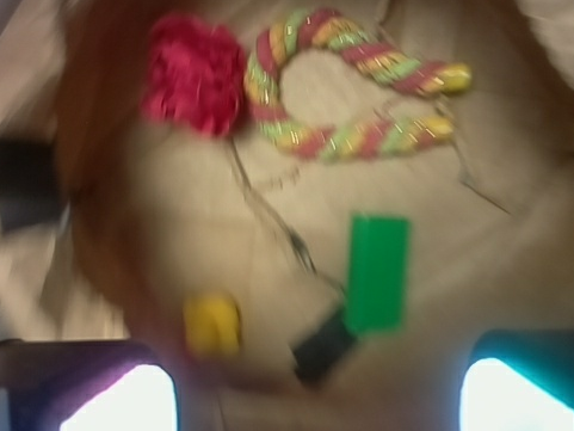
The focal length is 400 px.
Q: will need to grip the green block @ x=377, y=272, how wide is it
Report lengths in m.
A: 0.03 meters
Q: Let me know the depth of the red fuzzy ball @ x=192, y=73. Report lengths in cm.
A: 17 centimeters
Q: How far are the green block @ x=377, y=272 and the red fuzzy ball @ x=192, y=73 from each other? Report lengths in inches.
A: 5 inches
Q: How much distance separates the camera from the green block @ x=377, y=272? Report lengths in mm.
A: 210 millimeters
